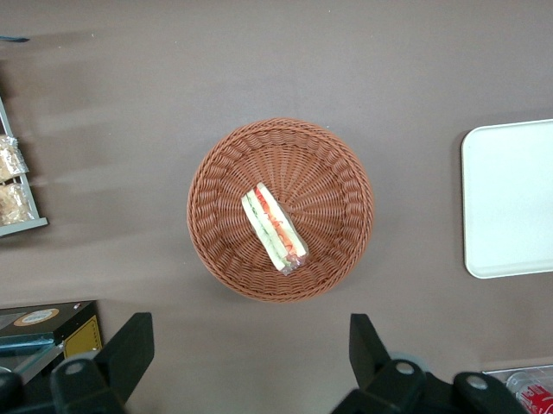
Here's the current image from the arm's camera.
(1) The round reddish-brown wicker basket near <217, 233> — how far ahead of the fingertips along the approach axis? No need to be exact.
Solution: Roughly 0.40 metres.
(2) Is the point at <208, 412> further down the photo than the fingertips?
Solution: Yes.
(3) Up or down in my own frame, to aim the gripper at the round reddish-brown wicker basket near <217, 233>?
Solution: Down.
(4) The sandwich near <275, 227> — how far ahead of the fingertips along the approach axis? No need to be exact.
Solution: Roughly 0.33 metres.
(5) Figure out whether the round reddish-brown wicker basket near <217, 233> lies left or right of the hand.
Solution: Left.
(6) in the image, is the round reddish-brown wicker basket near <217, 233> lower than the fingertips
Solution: No.
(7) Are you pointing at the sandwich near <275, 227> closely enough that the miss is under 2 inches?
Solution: Yes.
